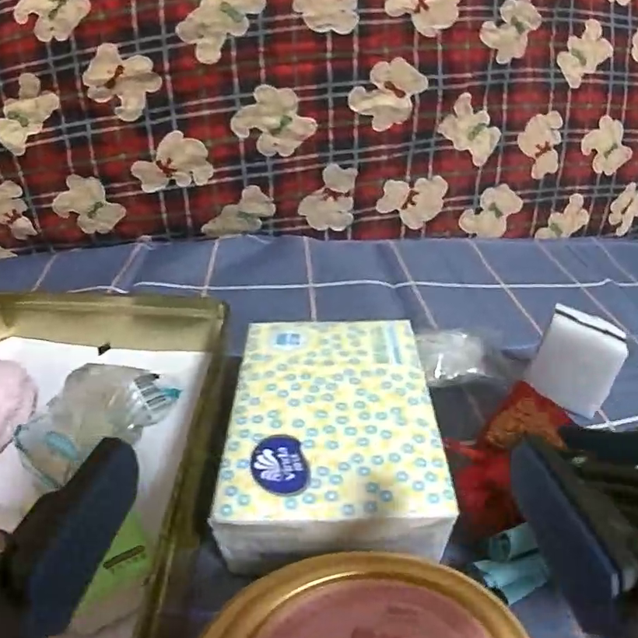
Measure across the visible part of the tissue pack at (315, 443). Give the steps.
True size ≈ 8.9 cm
Endpoints: (222, 450), (439, 435)
Apparent size = √((439 - 222)² + (450 - 435)²) = 218 px
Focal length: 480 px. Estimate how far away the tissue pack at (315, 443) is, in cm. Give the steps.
Distance = focal length · true size / apparent size = 480 · 8.9 / 218 = 19.6 cm
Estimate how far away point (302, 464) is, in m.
0.176
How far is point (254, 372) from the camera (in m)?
0.223
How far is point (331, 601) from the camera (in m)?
0.128
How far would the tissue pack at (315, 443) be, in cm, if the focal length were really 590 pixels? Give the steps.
Distance = focal length · true size / apparent size = 590 · 8.9 / 218 = 24.1 cm
